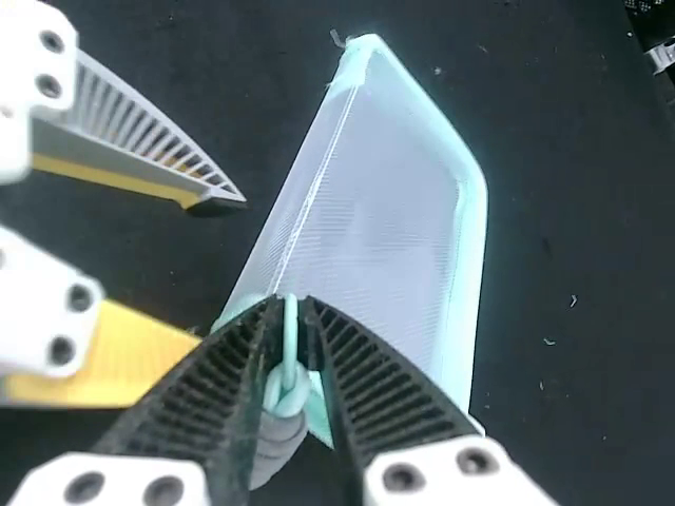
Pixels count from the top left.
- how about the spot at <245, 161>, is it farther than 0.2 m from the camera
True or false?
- true
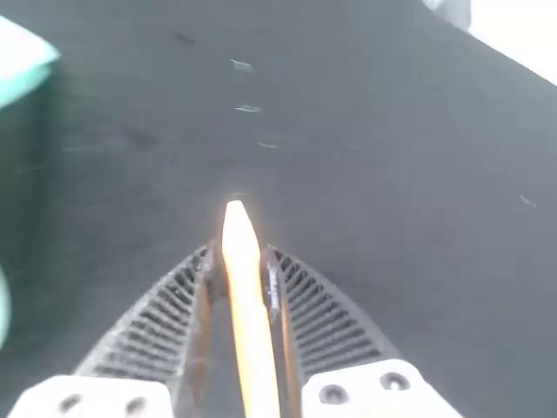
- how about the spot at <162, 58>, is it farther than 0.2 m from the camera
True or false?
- true
